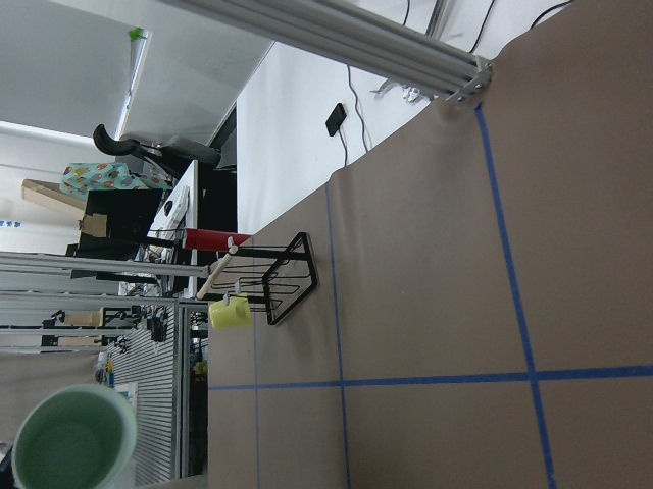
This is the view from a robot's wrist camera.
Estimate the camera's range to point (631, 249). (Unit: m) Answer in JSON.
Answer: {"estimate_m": 0.45}
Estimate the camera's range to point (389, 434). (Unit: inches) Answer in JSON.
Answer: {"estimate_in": 29}
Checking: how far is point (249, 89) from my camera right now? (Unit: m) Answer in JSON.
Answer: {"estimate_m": 1.74}
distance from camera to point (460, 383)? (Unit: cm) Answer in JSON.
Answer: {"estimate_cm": 61}
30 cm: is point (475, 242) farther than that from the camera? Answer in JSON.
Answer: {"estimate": true}
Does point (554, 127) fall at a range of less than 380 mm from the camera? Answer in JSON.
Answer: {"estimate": false}
